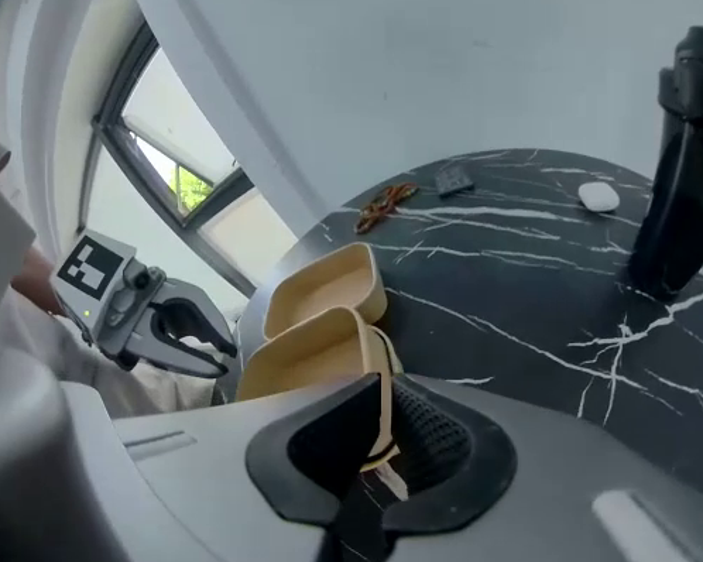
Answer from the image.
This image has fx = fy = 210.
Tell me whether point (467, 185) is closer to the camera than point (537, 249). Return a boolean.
false
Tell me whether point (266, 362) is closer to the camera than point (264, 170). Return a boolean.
true
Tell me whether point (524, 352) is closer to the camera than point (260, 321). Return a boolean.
true
